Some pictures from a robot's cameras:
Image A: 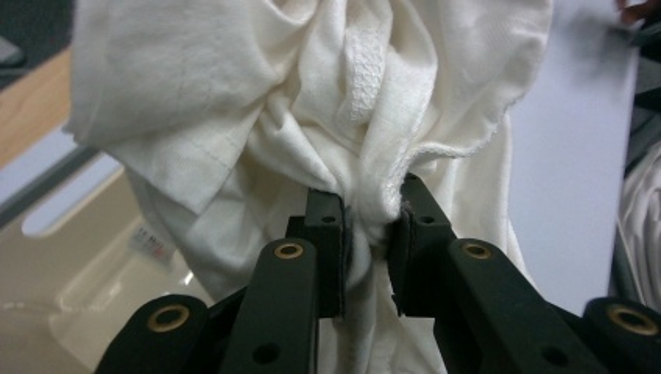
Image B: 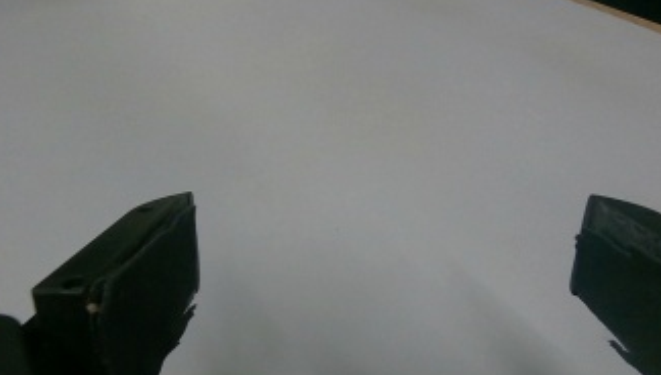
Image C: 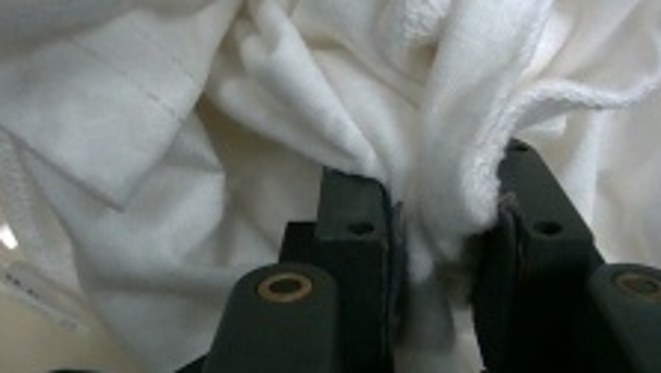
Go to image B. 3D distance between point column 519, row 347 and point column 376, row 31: 260 millimetres.
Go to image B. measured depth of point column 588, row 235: 88 millimetres.
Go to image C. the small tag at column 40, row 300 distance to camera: 181 millimetres.
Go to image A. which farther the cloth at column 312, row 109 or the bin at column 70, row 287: The bin.
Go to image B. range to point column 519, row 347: 148 millimetres.
